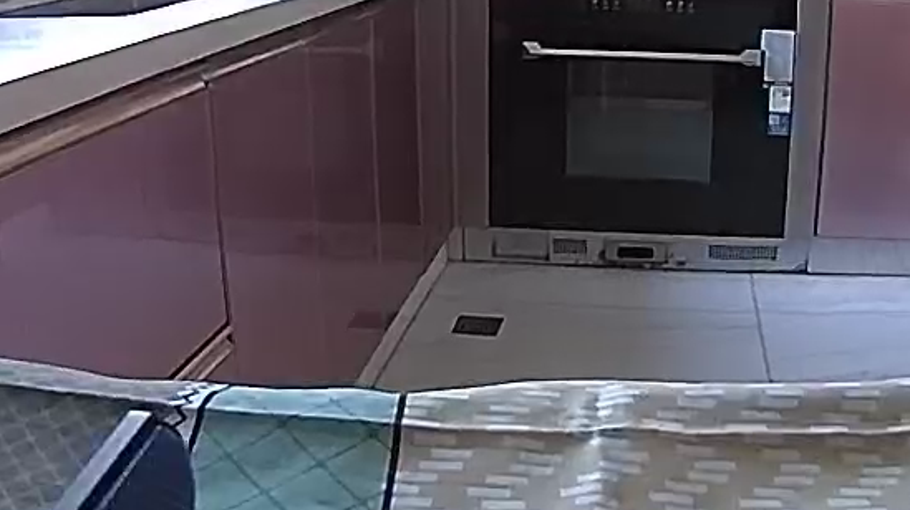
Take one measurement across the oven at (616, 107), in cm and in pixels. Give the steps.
True size: about 78.6 cm
Opposite edges: (485, 100), (804, 119)
Apparent size = sqrt((804 - 485)^2 + (119 - 100)^2) = 320 px
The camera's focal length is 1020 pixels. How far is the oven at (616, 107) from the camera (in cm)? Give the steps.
Distance from the camera = focal length * true size / apparent size = 1020 * 78.6 / 320 = 250.5 cm
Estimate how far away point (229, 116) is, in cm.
117.6
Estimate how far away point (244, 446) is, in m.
0.373
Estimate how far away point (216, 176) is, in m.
1.145
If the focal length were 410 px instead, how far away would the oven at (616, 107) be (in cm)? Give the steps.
Distance from the camera = focal length * true size / apparent size = 410 * 78.6 / 320 = 100.7 cm
